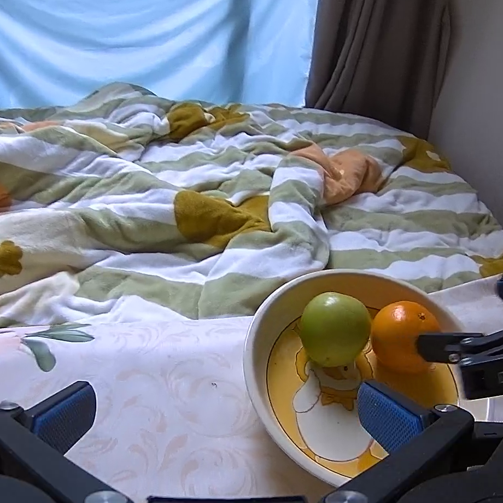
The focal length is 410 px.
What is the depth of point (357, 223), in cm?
77.3
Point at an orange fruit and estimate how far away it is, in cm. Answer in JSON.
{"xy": [397, 325], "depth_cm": 27.8}
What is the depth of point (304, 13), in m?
1.143
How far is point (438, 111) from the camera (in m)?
1.136
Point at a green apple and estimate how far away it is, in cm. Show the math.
Pixel: (336, 323)
Edges: (322, 366), (345, 295)
Apparent size = sqrt((345 - 322)**2 + (366 - 295)**2) = 75 px
Real size ~ 5.3 cm
Distance from the camera = focal length * real size / apparent size = 410 * 5.3 / 75 = 29.0 cm
